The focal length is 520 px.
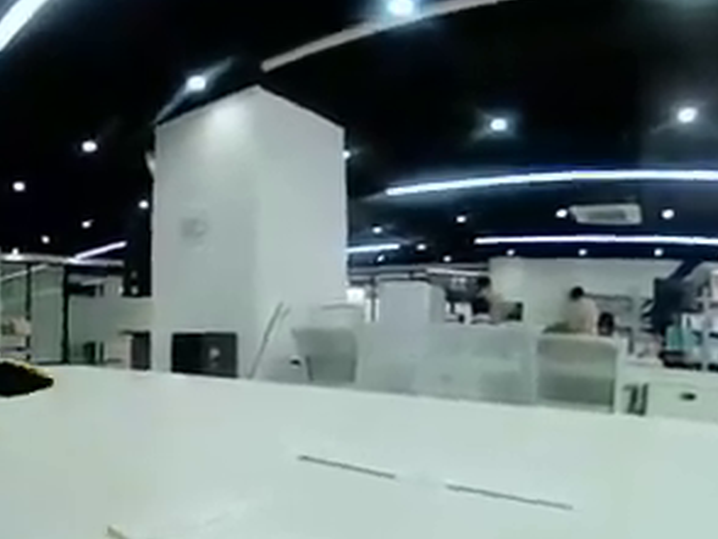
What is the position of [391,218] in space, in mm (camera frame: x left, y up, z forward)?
(-367, 557, 5588)

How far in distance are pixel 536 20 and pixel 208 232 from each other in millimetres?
2625

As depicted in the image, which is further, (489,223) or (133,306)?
(489,223)

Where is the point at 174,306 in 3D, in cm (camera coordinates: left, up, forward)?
(127.6, -23.9, 342.7)

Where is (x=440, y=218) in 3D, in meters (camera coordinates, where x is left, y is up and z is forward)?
(-0.913, 0.580, 5.671)

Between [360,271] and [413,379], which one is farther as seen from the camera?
[360,271]

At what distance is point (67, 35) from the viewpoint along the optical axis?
2663 mm

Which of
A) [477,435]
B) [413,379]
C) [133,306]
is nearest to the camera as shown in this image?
[477,435]

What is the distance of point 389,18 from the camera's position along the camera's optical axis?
8.983ft

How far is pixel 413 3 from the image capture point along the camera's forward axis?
8.544 ft

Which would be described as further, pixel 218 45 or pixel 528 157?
pixel 528 157

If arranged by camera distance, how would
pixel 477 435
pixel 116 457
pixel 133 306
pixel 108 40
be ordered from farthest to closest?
pixel 133 306, pixel 108 40, pixel 477 435, pixel 116 457

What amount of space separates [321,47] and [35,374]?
126.37 inches

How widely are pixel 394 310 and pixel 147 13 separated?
7.385 ft

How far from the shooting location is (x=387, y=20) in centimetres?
276.7

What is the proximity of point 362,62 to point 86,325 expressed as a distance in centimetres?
365.7

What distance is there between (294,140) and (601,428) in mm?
3134

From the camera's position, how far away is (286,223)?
3.416 meters

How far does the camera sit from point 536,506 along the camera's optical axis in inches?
15.51

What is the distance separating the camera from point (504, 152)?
4.903m

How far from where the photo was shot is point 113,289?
4775 millimetres

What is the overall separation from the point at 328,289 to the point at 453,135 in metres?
1.996

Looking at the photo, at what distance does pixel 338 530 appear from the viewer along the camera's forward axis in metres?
0.328
